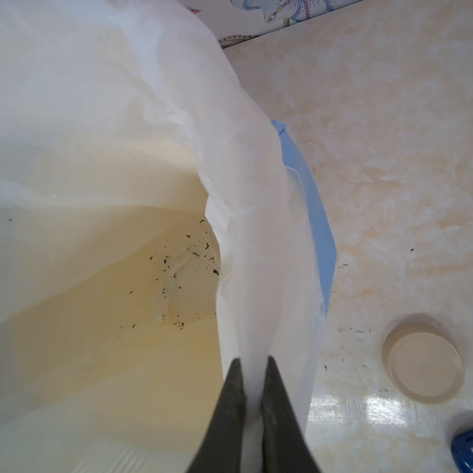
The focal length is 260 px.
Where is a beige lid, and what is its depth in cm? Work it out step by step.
Pixel: (422, 360)
Endpoints: (395, 385), (450, 342)
Size in pixels = sqrt((450 - 395)^2 + (385 - 342)^2) = 70 px
Actual size ≈ 8.0 cm
Depth = focal length * actual size / size in pixels = 260 * 8.0 / 70 = 29.7 cm
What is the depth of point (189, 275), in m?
0.36
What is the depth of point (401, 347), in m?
0.32
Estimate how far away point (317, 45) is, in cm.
36.8
